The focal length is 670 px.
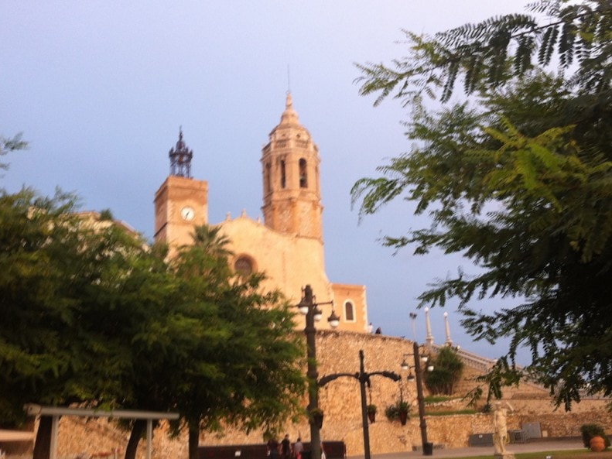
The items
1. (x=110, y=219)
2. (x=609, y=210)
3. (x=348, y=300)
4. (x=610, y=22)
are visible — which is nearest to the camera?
(x=609, y=210)

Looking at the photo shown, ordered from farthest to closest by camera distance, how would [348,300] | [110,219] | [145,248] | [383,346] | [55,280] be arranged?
[348,300] > [383,346] > [145,248] > [110,219] > [55,280]

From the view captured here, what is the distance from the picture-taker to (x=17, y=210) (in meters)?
12.7

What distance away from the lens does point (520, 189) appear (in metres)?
4.13

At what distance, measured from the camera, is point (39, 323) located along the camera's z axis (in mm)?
13294

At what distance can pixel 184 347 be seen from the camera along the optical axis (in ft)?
47.9

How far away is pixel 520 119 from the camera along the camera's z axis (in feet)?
18.0

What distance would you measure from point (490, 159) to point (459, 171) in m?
0.75

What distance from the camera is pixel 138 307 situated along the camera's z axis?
555 inches

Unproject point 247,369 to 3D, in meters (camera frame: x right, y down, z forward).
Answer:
(-1.50, 3.57, 17.17)

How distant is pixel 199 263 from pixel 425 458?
13.5m

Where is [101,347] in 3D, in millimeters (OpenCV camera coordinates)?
(-4074, 2346, 13451)

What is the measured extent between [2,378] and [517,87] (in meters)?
10.9

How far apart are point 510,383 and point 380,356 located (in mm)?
42864

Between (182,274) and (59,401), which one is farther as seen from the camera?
(182,274)

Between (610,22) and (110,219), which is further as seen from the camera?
(110,219)

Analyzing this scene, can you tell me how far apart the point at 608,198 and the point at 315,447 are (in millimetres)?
12254

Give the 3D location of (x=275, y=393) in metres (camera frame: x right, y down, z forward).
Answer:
(-0.81, 4.31, 17.72)

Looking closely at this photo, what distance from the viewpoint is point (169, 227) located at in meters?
48.0

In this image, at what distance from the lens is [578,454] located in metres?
20.1

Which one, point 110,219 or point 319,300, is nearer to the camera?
point 110,219

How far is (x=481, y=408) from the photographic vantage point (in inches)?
1651

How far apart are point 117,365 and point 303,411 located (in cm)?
567
